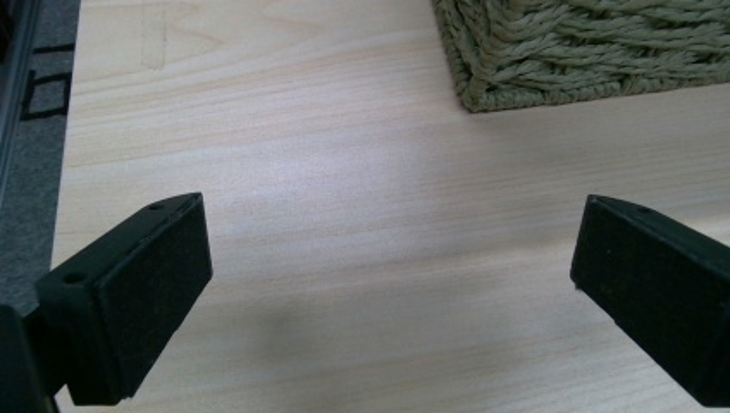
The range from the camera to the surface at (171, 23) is 15.4 cm.
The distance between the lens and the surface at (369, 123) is 13.8 cm.
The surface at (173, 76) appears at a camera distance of 14.5 cm.
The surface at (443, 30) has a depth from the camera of 15.1 cm.
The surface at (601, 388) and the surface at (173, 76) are 18.1 cm apart.
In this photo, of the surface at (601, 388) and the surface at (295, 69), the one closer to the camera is the surface at (601, 388).
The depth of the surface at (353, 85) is 14.4 cm.
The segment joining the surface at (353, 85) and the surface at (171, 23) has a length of 8.2 cm.
